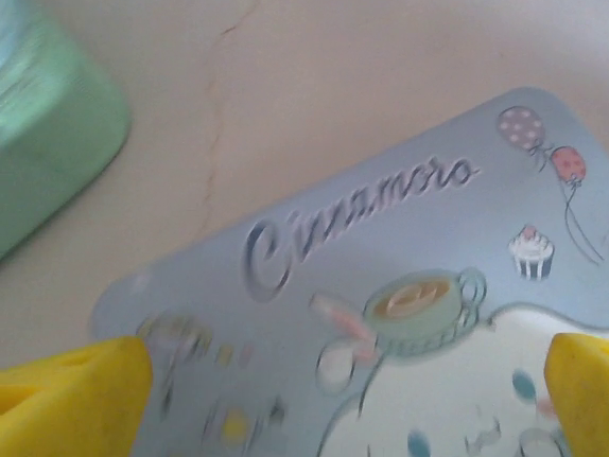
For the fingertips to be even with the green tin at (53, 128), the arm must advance 11 centimeters.
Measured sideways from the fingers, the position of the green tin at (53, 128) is 13 centimeters left.
